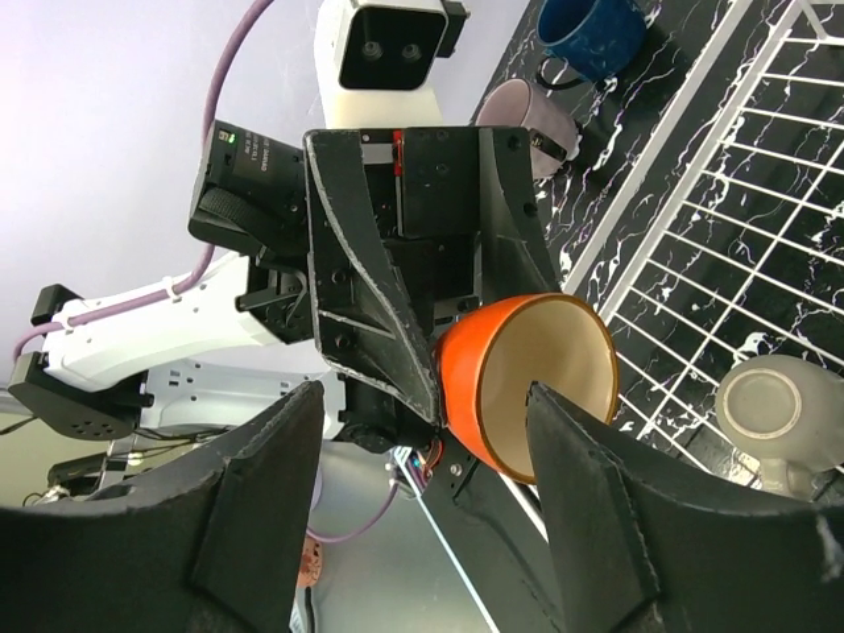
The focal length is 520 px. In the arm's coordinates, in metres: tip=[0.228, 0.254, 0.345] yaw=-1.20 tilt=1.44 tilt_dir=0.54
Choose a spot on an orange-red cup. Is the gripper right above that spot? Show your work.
Orange-red cup: at (549, 339)
Spot straight below the gripper: (472, 403)
Offset right in the image ≈ 0.011 m
Offset up in the image ≈ 0.026 m
Image right, in the arm's axes = (cos(yaw), sin(yaw)) = (cos(-1.20), sin(-1.20)) = (0.362, -0.932)
Image up, in the arm's axes = (-sin(yaw), cos(yaw)) = (0.932, 0.362)
Move = offset right × image right + offset up × image up = 0.011 × (0.362, -0.932) + 0.026 × (0.932, 0.362) = (0.028, -0.001) m
Target = tip + move = (0.228, 0.254) + (0.028, -0.001) = (0.256, 0.253) m
Distance to move = √(0.028² + (-0.001)²) = 0.028 m
Lined up (within 0.02 m)? 0.028 ≥ 0.02, so no
